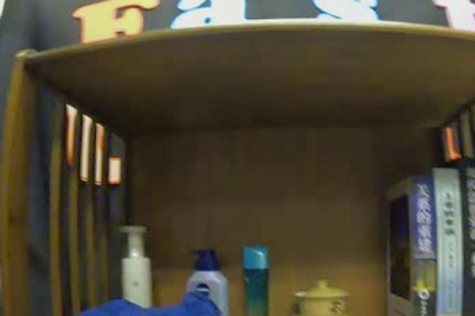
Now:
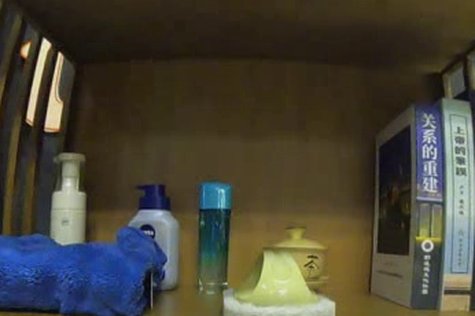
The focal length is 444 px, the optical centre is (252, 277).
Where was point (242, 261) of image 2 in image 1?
[280, 307]
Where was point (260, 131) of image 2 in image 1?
[288, 195]
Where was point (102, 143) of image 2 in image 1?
[156, 210]
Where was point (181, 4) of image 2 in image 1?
[211, 95]
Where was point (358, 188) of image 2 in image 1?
[374, 238]
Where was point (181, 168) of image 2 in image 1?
[225, 229]
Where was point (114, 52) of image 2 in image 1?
[158, 129]
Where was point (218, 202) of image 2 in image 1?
[259, 263]
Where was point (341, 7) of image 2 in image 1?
[346, 90]
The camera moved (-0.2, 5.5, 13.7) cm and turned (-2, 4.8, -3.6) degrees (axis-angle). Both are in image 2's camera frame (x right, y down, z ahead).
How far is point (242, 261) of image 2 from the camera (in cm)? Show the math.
In image 1: (280, 307)
Lens distortion: too large to triangulate
Depth by eye ≈ 61.0 cm
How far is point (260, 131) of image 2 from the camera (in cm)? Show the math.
In image 1: (288, 195)
Lens distortion: too large to triangulate
Depth by eye ≈ 59.1 cm
